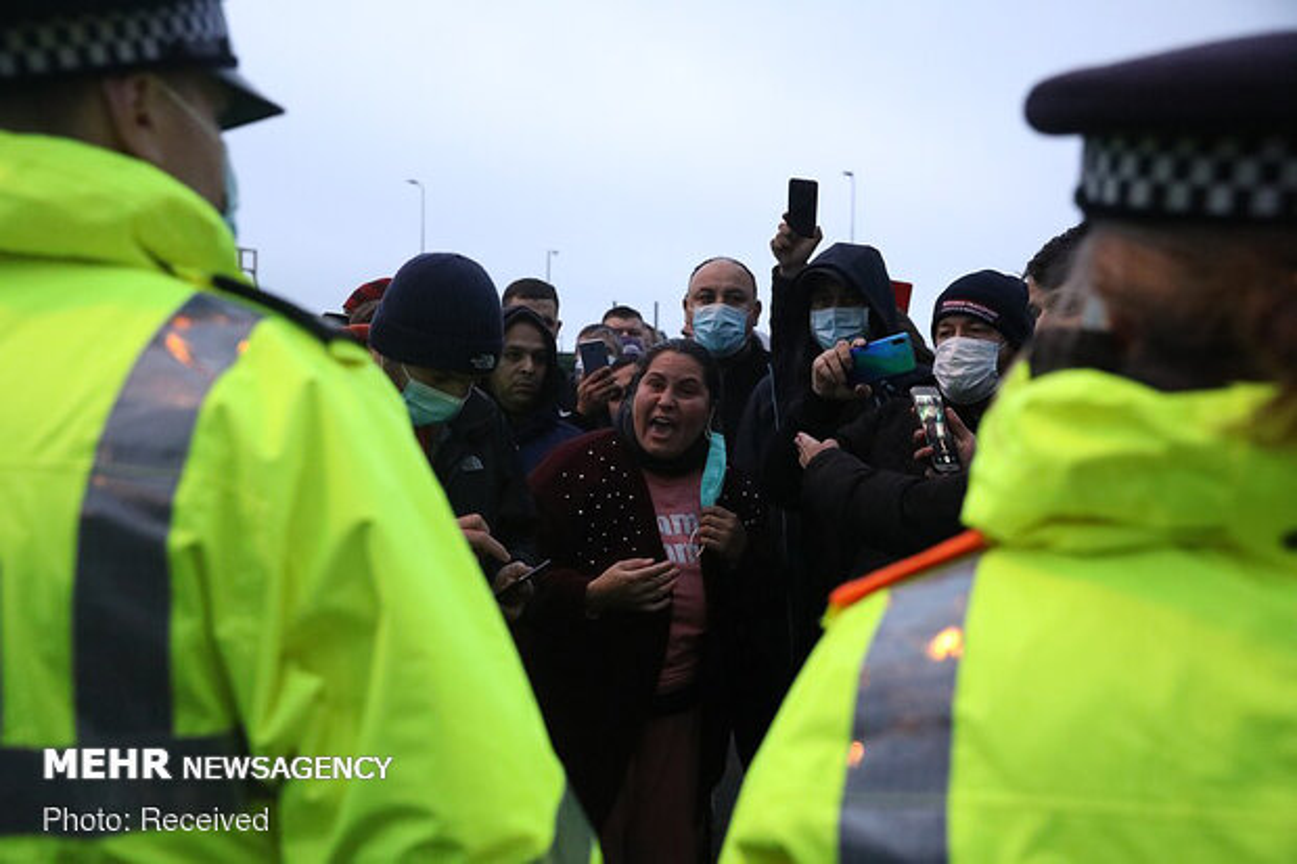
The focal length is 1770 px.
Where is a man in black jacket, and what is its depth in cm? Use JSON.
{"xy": [450, 404], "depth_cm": 312.8}
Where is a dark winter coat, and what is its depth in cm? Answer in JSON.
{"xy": [804, 415], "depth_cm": 355.0}
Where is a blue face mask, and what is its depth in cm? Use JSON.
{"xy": [231, 193], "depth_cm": 185.7}
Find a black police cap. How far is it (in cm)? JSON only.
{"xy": [1185, 132], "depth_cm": 151.8}
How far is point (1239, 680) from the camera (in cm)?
149.2
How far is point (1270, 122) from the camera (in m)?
1.496
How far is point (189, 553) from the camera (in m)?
1.594
